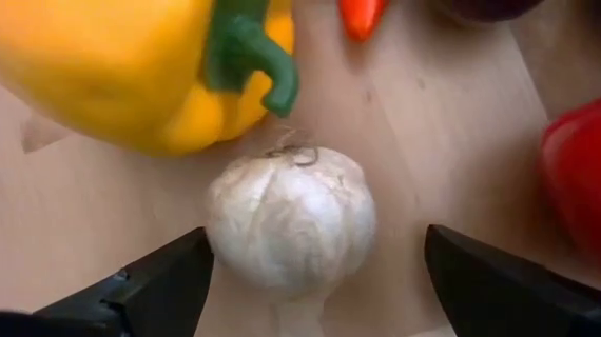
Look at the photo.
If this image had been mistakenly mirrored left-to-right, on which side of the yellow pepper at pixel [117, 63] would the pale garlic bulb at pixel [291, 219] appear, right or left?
left
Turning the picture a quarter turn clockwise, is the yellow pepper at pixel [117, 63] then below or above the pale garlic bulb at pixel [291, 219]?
above
